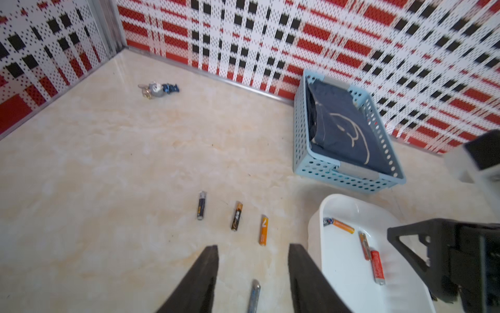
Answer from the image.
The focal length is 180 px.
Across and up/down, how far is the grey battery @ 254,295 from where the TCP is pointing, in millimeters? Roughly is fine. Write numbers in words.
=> right two millimetres and down one hundred eighty-nine millimetres
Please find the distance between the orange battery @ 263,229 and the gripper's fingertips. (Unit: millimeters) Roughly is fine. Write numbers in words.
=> two hundred fifteen millimetres
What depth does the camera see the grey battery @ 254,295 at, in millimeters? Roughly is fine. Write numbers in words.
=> two hundred forty-seven millimetres
